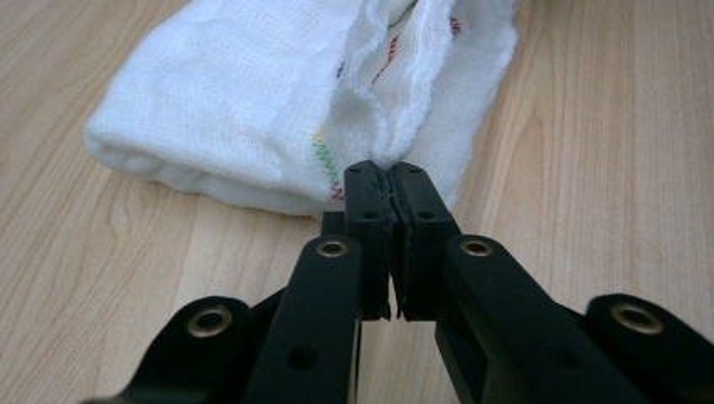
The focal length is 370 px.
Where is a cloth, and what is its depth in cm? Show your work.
Position in the image: (268, 91)
Edge pixels: (96, 107), (485, 107)
Apparent size = 485 - 96 = 389 px
Actual size ≈ 14.9 cm
Depth = focal length × actual size / apparent size = 370 × 14.9 / 389 = 14.2 cm
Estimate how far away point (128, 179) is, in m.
0.162
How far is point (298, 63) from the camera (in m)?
0.133
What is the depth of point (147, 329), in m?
0.132
